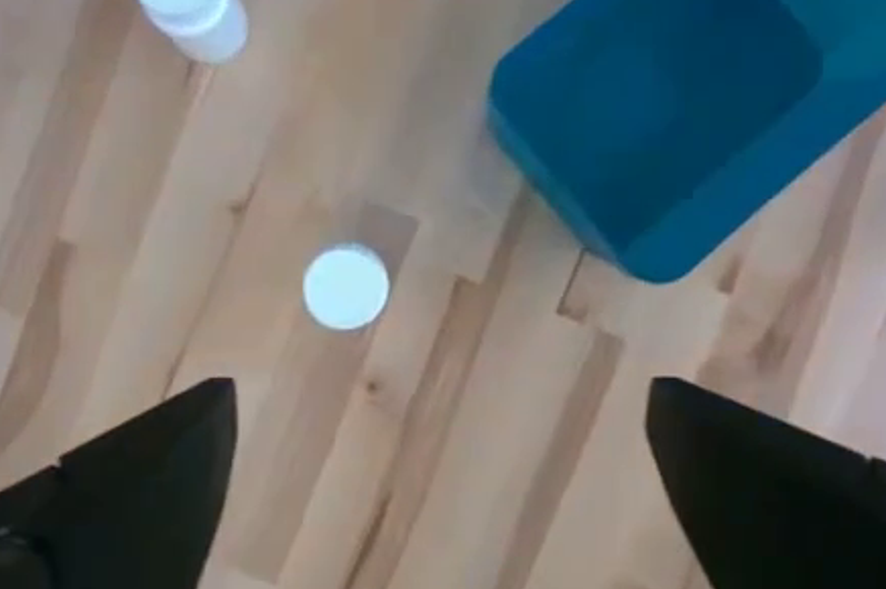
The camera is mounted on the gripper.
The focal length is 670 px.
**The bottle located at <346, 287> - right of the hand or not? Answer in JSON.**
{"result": false}

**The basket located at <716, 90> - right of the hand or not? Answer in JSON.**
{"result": true}

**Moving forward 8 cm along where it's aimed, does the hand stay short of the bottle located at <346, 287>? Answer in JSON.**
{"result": true}

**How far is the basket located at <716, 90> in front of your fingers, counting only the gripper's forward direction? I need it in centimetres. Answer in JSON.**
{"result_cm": 27.2}

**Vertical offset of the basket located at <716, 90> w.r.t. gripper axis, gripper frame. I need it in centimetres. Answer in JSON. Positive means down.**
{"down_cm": -3.9}

